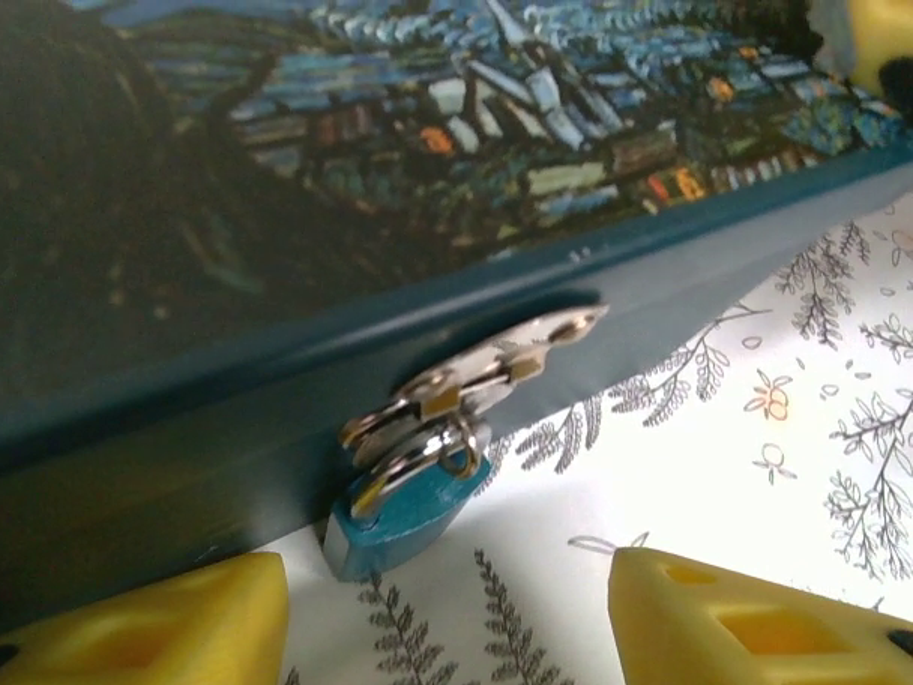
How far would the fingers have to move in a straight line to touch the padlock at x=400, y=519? 0.014 m from the fingertips.
